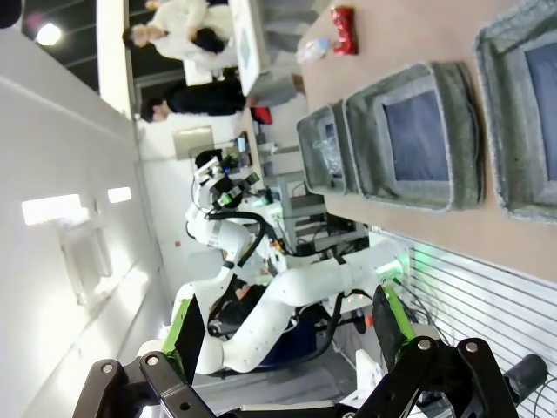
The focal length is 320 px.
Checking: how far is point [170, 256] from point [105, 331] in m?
From point [170, 256] to point [105, 331] it is 3.46 metres.

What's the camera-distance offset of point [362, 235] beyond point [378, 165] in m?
The distance from the camera to point [362, 235] minus the distance to point [378, 165] comes out to 2.10 metres.

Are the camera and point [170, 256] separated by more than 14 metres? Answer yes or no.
no

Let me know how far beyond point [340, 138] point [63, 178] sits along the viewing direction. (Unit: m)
The depth gap between point [340, 138] and the farther point [63, 178] is 2.00 metres.

